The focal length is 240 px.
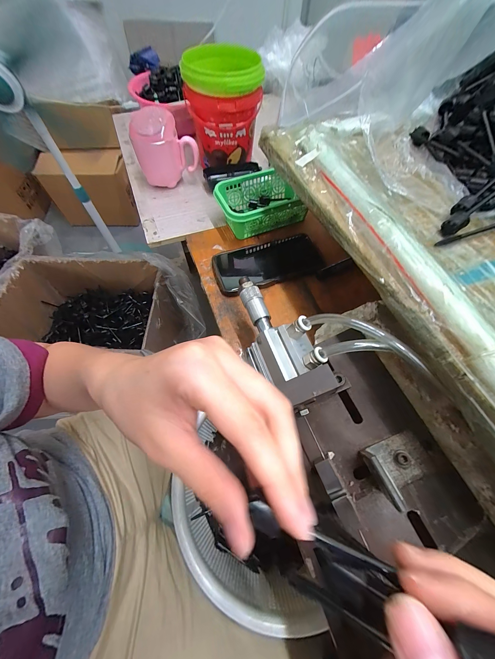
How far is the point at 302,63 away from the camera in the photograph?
15.53 inches

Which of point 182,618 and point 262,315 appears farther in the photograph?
point 182,618

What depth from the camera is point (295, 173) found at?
0.264 meters

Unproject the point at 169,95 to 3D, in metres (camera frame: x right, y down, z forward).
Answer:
(-0.162, -0.484, 0.489)

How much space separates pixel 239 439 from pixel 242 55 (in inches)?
25.31

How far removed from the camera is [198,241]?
399 mm

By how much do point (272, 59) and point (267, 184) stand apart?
1.583 ft

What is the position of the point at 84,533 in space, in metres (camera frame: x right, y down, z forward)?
(-0.175, 0.220, 0.255)

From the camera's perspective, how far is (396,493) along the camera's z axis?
0.163 metres

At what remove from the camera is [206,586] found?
33.0cm

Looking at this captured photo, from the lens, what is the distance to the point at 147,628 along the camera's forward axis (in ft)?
0.918

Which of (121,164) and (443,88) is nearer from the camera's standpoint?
(443,88)

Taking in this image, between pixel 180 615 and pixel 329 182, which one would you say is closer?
pixel 329 182

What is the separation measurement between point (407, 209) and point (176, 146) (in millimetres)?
371

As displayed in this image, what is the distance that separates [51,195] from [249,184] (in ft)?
4.787

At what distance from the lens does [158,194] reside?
0.458 meters

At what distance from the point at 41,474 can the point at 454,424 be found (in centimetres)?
37.1

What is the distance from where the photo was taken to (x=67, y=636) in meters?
0.209

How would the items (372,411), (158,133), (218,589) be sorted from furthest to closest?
(158,133), (218,589), (372,411)

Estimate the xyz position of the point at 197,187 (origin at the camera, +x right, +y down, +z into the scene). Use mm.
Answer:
(-100, -282, 470)

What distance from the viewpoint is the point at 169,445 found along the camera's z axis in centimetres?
11.1

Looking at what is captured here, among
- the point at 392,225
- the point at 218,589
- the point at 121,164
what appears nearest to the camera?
the point at 392,225

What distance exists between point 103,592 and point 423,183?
1.834 ft
